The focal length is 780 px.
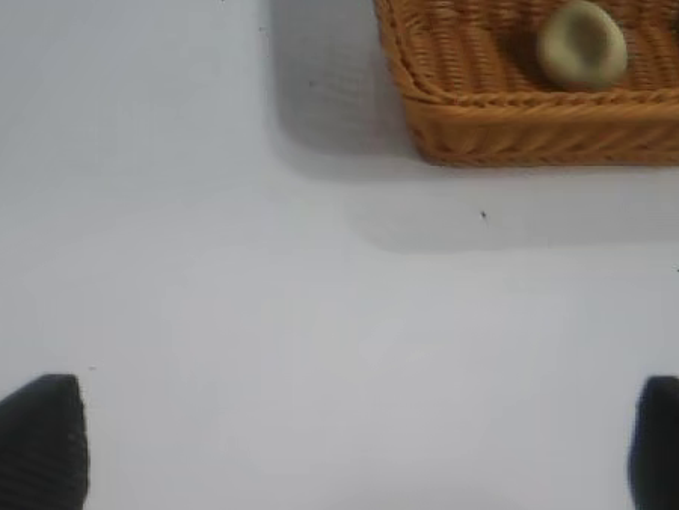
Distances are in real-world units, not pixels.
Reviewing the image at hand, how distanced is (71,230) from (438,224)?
0.188 meters

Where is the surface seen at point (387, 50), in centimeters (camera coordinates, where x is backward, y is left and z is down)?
(-38.8, -2.4, -10.2)

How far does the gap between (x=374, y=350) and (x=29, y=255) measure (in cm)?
17.3

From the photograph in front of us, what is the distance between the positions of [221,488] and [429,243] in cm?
16.3

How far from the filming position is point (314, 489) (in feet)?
1.079

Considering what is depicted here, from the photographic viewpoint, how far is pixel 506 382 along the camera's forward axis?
1.200 feet

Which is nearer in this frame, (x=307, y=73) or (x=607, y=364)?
(x=607, y=364)

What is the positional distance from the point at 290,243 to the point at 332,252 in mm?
22

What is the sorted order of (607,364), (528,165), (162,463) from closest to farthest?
(162,463), (607,364), (528,165)

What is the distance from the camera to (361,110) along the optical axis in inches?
18.11

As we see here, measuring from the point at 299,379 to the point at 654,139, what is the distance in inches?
9.10

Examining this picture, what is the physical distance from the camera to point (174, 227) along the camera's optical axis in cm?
40.1

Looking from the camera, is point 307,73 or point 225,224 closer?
point 225,224

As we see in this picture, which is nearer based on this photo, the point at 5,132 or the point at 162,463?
the point at 162,463

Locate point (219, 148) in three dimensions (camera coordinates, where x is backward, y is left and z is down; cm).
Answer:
(-43.5, 6.6, -5.9)

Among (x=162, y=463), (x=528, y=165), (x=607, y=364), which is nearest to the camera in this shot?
(x=162, y=463)

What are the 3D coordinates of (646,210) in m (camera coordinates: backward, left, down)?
(-0.437, -0.174, -0.025)

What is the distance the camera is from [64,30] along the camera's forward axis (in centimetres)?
47.8

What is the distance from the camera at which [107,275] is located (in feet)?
1.252

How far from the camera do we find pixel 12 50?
464mm

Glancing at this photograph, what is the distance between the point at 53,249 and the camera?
1.269 feet

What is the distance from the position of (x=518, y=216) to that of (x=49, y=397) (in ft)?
1.133

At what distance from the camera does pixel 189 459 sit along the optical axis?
33.2 cm
